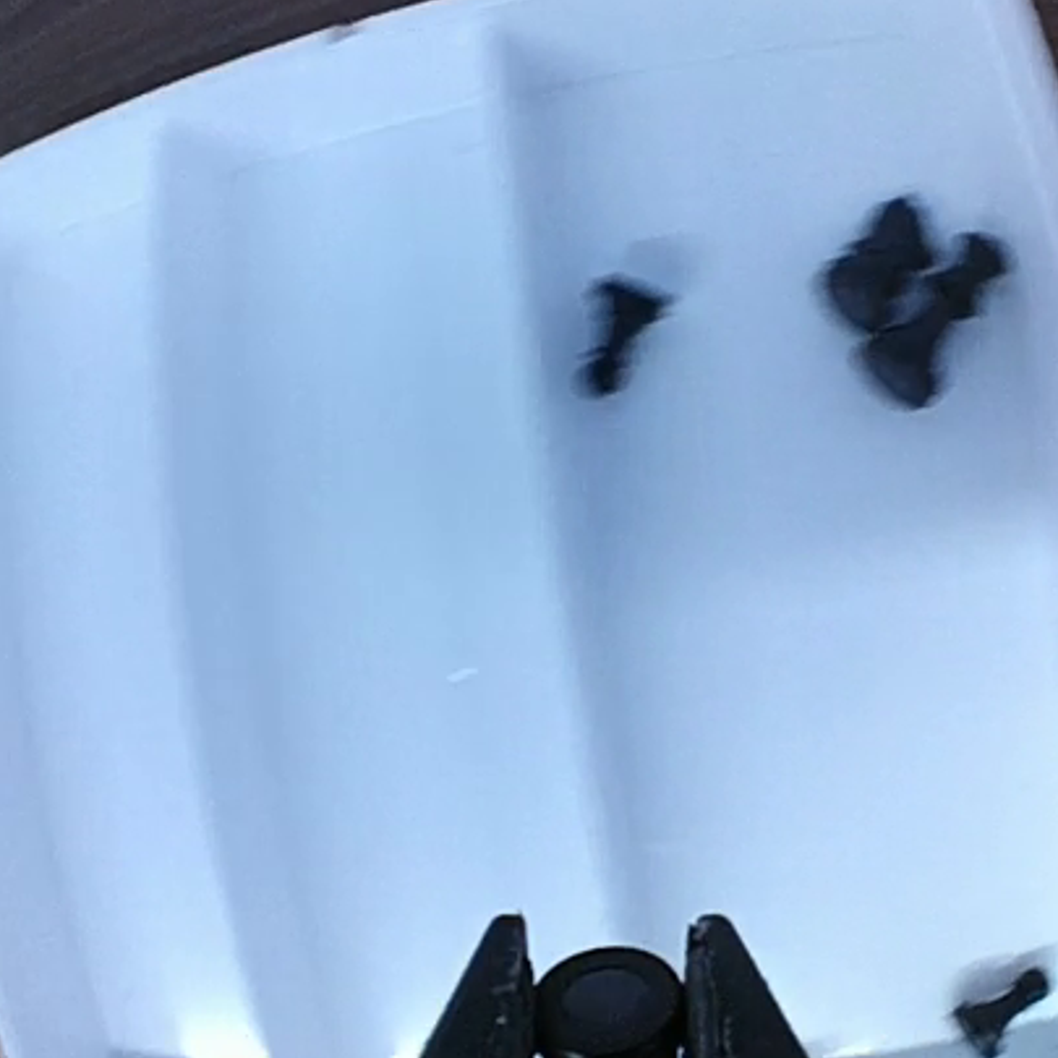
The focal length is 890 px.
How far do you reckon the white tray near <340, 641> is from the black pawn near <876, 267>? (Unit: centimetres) 14.1
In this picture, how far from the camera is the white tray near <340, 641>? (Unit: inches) 7.6
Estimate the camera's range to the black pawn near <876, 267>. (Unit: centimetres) 17.2
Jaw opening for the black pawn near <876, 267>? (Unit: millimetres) 14
